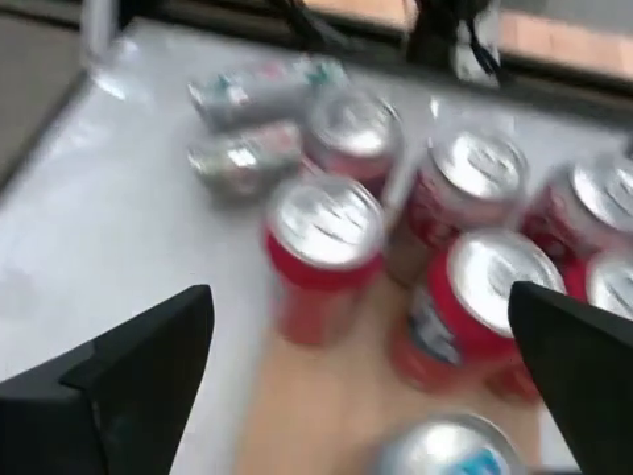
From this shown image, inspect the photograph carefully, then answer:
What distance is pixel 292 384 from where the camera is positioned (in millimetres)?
284

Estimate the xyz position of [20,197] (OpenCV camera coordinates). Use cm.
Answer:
(-27.1, -3.7, 38.9)

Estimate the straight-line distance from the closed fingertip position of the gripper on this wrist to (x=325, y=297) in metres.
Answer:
0.107

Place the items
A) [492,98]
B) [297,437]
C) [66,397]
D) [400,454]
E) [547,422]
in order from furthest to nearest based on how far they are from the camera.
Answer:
[492,98] → [547,422] → [297,437] → [400,454] → [66,397]

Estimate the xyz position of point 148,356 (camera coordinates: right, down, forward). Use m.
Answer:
(-0.028, 0.020, 0.072)

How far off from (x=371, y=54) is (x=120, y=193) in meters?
0.322

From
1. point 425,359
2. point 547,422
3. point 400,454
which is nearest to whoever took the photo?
point 400,454

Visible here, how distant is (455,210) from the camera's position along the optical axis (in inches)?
9.11

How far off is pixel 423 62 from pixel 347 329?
1.178ft

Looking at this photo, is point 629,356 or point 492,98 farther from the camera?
point 492,98

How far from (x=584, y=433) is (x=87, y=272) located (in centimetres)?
36.9

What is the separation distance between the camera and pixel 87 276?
14.02 inches

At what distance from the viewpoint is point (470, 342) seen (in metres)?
0.197

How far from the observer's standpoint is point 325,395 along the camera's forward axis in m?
0.282

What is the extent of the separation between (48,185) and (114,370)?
406 mm

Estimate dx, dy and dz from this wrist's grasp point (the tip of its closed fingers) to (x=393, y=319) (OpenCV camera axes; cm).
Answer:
(4.5, 4.1, 20.2)

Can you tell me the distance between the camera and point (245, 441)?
0.871 ft

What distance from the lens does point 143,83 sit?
47.2cm

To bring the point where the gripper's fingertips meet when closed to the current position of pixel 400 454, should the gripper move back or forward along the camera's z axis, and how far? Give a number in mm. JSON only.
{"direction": "forward", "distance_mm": 46}

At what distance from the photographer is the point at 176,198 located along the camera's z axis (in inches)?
15.80

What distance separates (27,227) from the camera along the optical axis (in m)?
0.374

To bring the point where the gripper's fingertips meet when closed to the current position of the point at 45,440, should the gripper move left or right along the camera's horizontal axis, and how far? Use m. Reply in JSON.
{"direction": "left", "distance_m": 0.042}

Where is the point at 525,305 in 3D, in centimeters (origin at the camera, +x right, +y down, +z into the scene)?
(5.1, 1.6, 10.3)

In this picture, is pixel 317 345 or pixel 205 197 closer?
pixel 317 345

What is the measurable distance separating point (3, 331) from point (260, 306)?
0.651 ft

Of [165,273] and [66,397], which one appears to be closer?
[66,397]

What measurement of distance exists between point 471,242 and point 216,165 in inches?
8.99
